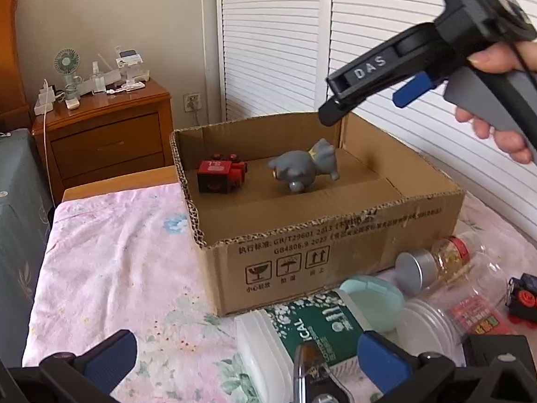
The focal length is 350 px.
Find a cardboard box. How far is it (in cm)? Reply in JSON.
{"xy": [268, 244], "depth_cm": 24.1}
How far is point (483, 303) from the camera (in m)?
0.263
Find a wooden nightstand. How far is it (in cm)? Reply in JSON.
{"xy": [115, 135], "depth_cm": 104.1}
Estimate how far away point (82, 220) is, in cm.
39.3
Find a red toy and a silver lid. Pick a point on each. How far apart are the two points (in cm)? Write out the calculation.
Red toy: pixel (219, 174), depth ≈ 37.8 cm
Silver lid: pixel (415, 269), depth ≈ 26.7 cm
Difference in the image plane ≈ 19.9 cm
Depth difference = 37.8 - 26.7 = 11.1 cm
Distance = √(difference in the image plane² + depth difference²) = √(19.9² + 11.1²) = 22.8 cm
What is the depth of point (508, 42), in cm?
14.3
